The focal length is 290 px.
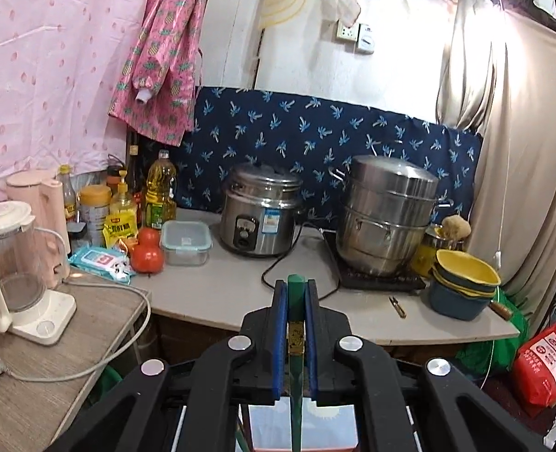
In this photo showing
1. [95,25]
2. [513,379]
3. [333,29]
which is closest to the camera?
[95,25]

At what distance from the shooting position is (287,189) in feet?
2.764

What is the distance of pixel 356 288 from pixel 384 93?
0.817 metres

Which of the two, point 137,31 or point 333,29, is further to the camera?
point 333,29

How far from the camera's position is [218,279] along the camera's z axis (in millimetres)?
747

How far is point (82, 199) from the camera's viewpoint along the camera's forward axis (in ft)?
2.229

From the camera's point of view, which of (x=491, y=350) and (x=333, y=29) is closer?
(x=491, y=350)

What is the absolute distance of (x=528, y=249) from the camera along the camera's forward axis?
90.5cm

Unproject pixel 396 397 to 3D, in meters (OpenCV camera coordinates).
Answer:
(0.025, 0.038, 0.050)

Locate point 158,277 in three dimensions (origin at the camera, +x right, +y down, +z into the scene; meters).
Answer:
(-0.314, 0.137, 0.695)

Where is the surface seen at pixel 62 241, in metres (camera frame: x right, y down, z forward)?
(-0.433, 0.036, 0.451)

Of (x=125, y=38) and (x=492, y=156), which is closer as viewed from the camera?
(x=125, y=38)

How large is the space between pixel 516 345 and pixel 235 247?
1.102 m

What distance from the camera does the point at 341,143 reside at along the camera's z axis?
3.343 ft

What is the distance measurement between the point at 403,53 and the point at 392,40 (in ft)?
0.246

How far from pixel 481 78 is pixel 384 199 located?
2.596 feet

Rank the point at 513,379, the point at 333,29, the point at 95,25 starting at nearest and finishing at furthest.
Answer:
the point at 95,25, the point at 513,379, the point at 333,29

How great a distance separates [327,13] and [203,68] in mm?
575

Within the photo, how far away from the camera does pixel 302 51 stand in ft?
3.293

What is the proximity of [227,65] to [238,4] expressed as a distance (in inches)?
11.49

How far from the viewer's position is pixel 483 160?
86.8 cm

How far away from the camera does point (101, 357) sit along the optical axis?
0.381 metres

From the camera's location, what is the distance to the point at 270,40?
0.991 metres
